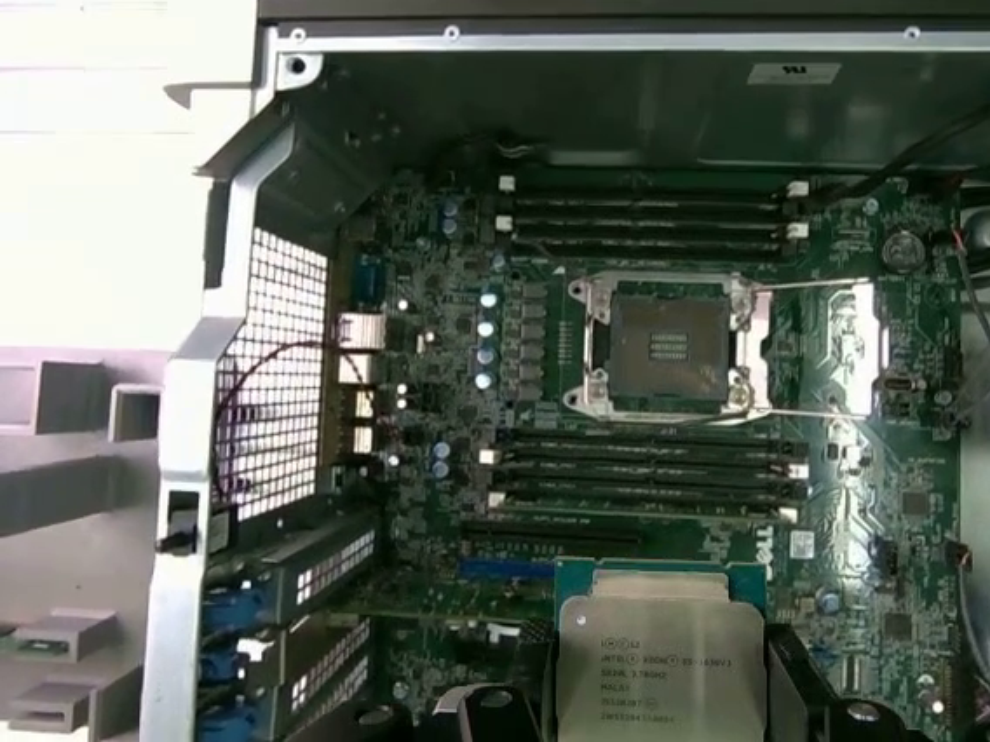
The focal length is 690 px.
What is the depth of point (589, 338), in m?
0.344
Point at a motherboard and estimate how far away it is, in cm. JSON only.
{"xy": [602, 363], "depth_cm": 34.5}
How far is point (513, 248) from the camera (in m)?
0.350
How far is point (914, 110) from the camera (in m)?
0.255
